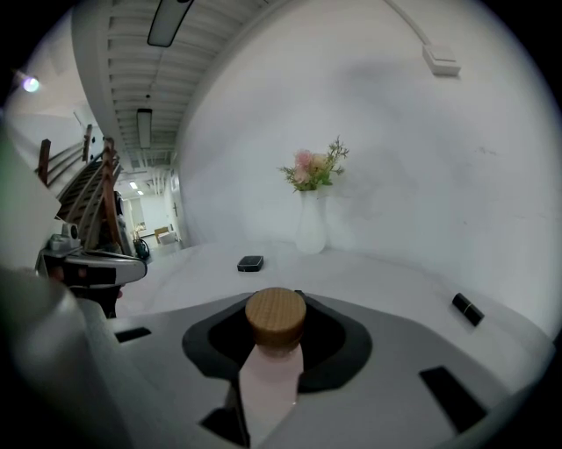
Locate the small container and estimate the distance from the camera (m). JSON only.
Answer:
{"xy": [276, 317], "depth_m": 0.074}

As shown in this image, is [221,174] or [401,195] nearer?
[401,195]

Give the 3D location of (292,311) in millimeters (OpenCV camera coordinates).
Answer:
(8, 55, 78)

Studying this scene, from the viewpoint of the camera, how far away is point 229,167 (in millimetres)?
748

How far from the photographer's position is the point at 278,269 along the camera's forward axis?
348mm

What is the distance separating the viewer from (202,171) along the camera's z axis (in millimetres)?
1079

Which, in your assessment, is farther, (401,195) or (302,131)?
(302,131)

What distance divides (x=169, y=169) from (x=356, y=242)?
13.365 feet

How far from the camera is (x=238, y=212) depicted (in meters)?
0.786

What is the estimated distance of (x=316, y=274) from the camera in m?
0.308

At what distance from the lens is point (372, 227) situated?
1.110ft

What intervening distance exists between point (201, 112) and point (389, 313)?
5.728ft

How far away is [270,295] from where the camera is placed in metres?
0.091

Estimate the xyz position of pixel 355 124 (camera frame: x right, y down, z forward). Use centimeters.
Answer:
(21.5, -29.6, 29.4)

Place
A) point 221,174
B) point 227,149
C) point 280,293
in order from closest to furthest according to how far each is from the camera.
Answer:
point 280,293 < point 227,149 < point 221,174

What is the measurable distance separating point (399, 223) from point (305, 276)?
0.954ft

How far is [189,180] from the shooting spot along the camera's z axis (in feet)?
4.771

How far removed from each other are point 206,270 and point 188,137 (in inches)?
71.65
